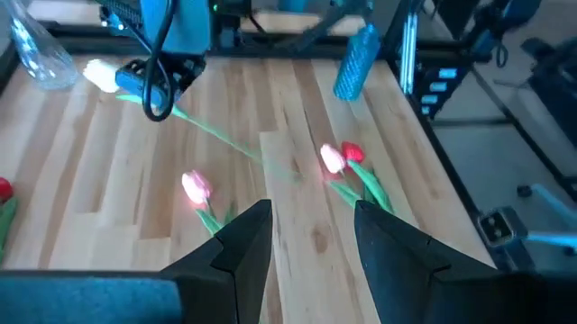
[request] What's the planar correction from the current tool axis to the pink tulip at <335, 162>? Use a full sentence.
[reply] To line the gripper up with the pink tulip at <335, 162> in its own frame, it should move 5.9 cm to the right and 9.6 cm down.
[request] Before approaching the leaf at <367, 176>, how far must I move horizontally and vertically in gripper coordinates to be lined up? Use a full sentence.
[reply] To center the leaf at <367, 176> on the tool axis, the gripper moves 10.7 cm to the right and 11.5 cm down.
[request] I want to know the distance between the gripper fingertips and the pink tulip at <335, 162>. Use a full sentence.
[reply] The gap from the gripper tips to the pink tulip at <335, 162> is around 35.0 cm.
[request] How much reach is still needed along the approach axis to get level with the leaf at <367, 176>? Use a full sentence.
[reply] The along-axis distance from the fingertips to the leaf at <367, 176> works out to 31.8 cm.
